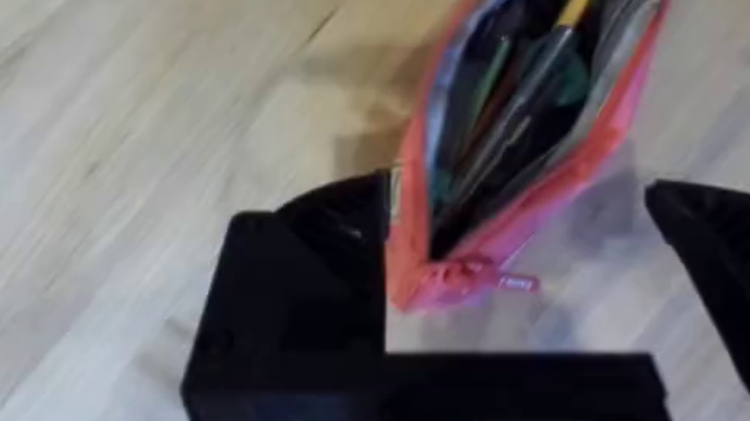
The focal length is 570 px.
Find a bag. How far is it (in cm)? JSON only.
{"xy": [540, 57], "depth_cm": 31.8}
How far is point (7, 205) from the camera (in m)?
0.374
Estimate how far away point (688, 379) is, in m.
0.366
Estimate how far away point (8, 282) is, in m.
0.375
